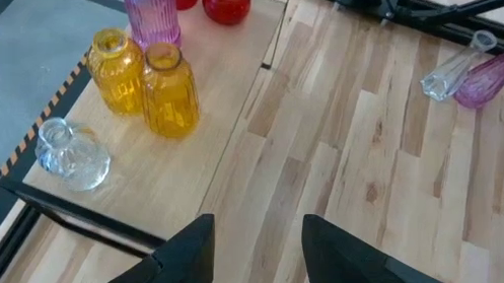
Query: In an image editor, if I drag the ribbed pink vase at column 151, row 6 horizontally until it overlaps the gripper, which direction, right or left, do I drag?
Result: Right.
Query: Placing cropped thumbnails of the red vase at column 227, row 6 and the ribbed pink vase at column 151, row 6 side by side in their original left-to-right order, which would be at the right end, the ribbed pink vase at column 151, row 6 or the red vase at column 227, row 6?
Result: The red vase.
